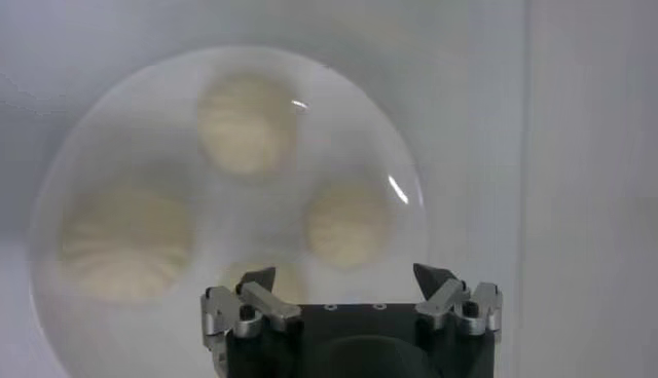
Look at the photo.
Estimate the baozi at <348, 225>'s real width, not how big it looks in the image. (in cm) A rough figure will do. about 9 centimetres
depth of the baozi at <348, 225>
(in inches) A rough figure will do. about 13 inches
